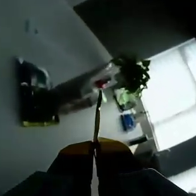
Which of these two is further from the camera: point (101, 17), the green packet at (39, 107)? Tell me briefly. Point (101, 17), it's more distant.
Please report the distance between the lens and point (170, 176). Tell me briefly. Depth: 2.04 meters.
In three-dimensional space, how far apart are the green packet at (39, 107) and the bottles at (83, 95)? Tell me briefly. Close to 0.11 meters.
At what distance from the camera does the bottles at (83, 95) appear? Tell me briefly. Close to 0.32 meters.
